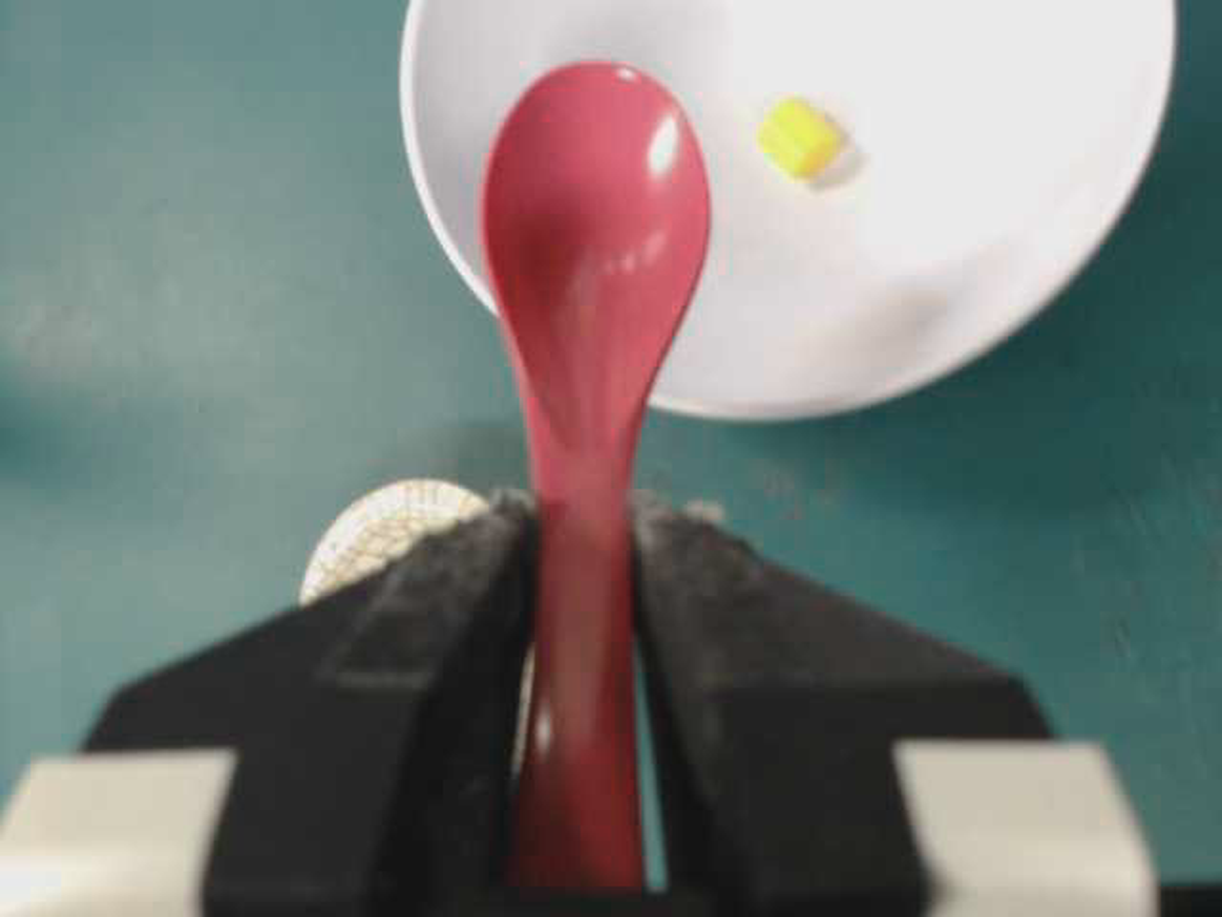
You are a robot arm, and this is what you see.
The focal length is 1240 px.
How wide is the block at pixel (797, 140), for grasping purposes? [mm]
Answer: About 18 millimetres across.
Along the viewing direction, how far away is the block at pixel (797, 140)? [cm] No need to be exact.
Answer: Close to 28 centimetres.
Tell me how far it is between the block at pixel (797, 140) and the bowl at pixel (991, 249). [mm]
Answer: Around 50 millimetres.
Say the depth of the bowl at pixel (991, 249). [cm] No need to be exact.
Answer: Close to 26 centimetres.
